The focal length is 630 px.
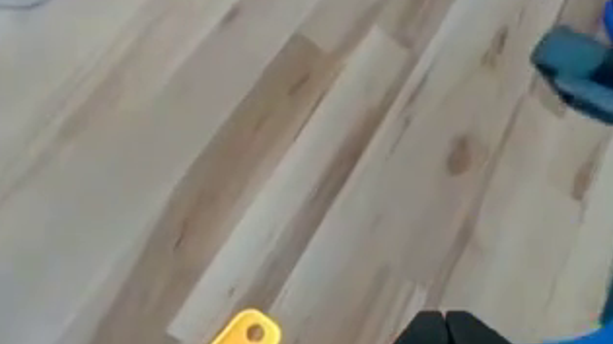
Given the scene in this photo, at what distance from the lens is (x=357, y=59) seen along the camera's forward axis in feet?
1.577

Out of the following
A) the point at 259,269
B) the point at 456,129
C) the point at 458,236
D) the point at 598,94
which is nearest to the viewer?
the point at 598,94

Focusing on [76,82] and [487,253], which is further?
[487,253]

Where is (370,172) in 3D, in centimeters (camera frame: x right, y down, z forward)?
(4.6, 0.0, 44.5)

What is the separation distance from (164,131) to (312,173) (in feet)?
0.320

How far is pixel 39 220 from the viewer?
1.206 ft

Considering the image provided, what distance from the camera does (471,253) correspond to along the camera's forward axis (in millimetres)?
445

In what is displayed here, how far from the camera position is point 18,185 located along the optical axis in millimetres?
372

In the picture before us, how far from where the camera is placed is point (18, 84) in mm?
395

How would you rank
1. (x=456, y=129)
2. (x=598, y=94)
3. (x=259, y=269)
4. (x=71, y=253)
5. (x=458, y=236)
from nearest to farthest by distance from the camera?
(x=598, y=94) < (x=71, y=253) < (x=259, y=269) < (x=458, y=236) < (x=456, y=129)

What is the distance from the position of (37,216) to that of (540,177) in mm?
359

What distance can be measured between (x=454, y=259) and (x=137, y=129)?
0.227 meters

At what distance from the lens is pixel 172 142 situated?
1.343 feet

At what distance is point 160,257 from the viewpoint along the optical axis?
0.379 meters

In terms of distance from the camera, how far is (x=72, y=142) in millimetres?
391

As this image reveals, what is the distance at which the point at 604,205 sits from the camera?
50.4 centimetres

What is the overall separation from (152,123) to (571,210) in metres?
0.324

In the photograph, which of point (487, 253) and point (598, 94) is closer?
point (598, 94)

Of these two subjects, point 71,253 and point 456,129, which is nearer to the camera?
point 71,253

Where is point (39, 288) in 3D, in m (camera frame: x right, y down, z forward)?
(-0.141, 0.063, 0.353)

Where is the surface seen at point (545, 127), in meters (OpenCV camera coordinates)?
(0.202, -0.038, 0.517)

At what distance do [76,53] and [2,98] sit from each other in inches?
2.01

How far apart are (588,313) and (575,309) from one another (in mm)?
14
